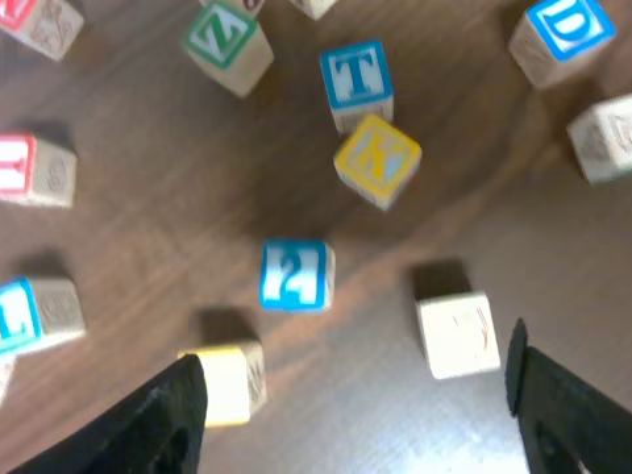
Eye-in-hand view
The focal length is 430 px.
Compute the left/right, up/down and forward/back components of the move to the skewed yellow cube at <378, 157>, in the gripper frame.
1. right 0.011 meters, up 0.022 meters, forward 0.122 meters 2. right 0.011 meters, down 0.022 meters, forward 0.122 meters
1. right 0.011 meters, up 0.022 meters, forward 0.122 meters
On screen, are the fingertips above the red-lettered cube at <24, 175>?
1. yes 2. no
2. no
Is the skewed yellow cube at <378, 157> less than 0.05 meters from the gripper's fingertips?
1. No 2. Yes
1. No
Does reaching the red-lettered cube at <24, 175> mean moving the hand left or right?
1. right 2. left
2. left
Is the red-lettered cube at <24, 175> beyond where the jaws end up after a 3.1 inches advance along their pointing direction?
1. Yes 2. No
1. Yes
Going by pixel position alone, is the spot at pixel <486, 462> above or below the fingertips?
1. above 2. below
2. below
